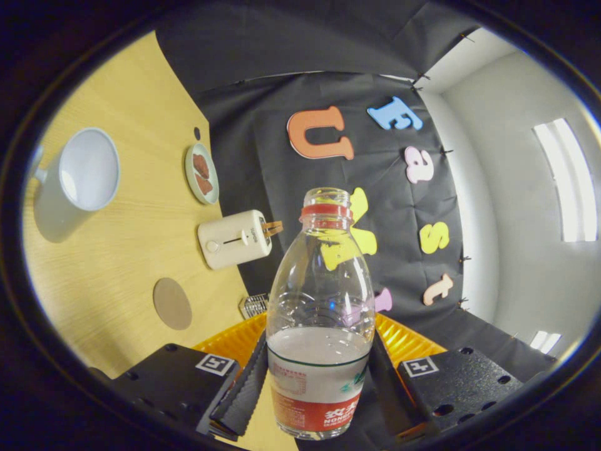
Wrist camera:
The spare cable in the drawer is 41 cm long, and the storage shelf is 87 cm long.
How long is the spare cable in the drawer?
The spare cable is 41 cm long.
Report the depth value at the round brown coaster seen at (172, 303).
approximately 0.253 meters
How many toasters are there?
There is one toaster.
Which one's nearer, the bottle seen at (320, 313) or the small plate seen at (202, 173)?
the bottle
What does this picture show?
It shows a gripper holding a clear bottle beside a wooden table with breakfast items, in front of a black backdrop with colourful letters.
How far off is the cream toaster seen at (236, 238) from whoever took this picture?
approximately 0.441 meters
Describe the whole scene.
A clear plastic bottle with a red and white label is held between two black gripper jaws. To the left is a light wooden table with a pale cup, a cream toaster, a small plate of reddish-brown food and a round brown mat. Behind it, colourful letters are attached to a black backdrop, and a white wall and ceiling lights are visible on the right.
